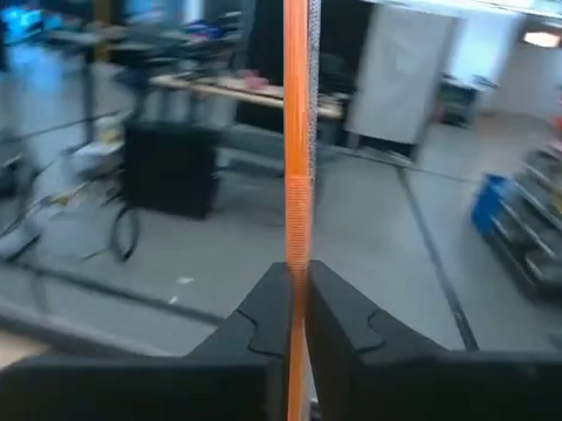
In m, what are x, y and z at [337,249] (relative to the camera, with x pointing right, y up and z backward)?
(0.376, -0.264, -2.580)

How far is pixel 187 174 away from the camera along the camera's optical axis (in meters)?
2.46

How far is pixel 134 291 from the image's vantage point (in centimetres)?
180.9

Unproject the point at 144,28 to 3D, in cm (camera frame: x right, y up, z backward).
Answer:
(-105.7, 140.6, -287.7)

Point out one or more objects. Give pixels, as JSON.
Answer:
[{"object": "orange utensil handle", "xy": [297, 139]}]

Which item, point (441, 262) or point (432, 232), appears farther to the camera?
point (432, 232)

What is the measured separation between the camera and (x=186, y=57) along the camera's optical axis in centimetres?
281.2

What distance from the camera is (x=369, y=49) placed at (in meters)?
4.33

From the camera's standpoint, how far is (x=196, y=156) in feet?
7.91

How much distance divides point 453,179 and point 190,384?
16.390ft

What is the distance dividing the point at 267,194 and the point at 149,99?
1.19 metres

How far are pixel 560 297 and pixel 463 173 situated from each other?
245.6 cm

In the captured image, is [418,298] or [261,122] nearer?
[418,298]

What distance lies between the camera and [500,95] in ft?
16.89

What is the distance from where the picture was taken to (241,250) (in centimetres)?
232.4

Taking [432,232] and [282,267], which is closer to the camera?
[282,267]

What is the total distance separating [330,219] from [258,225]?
0.63m

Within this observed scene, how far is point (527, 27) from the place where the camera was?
481.8 cm
